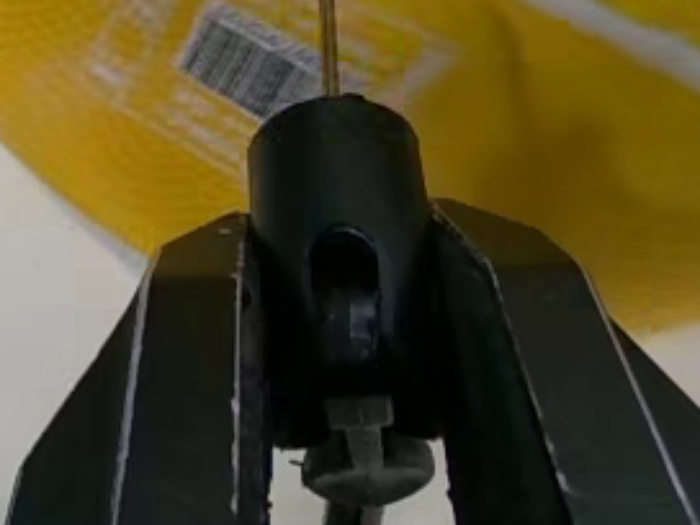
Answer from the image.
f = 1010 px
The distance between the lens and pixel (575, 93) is 133mm.
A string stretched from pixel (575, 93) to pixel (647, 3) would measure 14mm.
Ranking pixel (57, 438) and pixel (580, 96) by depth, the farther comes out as pixel (580, 96).
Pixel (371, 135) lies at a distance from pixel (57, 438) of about 45mm.
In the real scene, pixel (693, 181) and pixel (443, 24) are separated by 38mm, point to point.
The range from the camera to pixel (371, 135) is 98mm.
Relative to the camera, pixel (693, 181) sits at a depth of 127mm.
